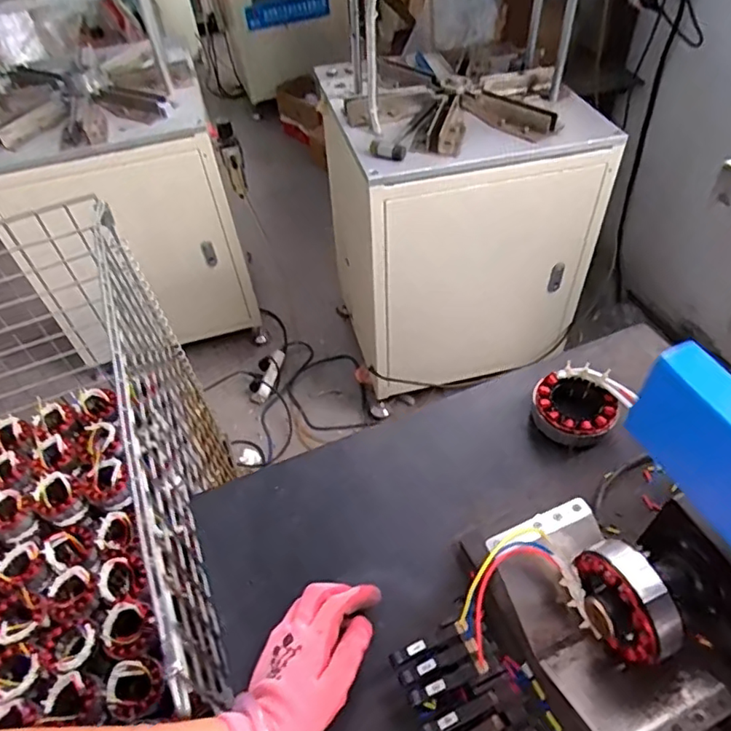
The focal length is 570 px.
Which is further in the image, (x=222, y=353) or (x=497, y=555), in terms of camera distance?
(x=222, y=353)

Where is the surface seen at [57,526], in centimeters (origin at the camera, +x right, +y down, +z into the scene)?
(-56.8, 29.7, 104.7)

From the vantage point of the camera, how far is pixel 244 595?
0.519 metres

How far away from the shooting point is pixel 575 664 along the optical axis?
0.453m

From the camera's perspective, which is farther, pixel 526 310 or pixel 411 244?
pixel 526 310

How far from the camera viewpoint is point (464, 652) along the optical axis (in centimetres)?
46.2

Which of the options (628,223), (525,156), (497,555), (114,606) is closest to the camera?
(497,555)

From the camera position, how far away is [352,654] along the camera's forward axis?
45.6 centimetres

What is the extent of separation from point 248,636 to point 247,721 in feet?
0.286

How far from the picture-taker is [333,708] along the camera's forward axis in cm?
43.2

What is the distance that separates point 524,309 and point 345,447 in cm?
91.8

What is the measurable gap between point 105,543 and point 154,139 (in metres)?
0.891

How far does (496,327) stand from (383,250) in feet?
1.309

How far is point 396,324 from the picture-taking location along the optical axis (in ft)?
4.560

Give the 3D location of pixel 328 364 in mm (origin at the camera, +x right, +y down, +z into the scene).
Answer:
(-110, -3, 1706)

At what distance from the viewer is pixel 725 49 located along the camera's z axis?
4.733ft

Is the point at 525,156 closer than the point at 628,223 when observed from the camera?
Yes

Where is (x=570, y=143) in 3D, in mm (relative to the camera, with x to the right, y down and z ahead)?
(407, -441, 1130)

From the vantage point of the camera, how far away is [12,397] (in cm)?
116.0

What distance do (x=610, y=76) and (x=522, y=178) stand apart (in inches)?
25.77

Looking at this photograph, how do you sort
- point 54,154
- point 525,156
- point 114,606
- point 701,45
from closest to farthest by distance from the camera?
point 114,606, point 525,156, point 54,154, point 701,45

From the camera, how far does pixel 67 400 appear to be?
120.8 cm

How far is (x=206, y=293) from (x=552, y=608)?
1.379 metres
